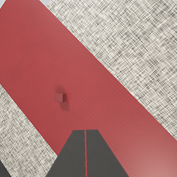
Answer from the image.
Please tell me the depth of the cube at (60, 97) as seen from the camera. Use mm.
350 millimetres
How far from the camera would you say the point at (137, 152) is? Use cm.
32.8 centimetres
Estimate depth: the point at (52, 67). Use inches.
14.8 inches
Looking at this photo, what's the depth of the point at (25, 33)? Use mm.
393 millimetres
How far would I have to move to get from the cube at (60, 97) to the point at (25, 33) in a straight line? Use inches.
8.4 inches
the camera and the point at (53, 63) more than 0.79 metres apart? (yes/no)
No
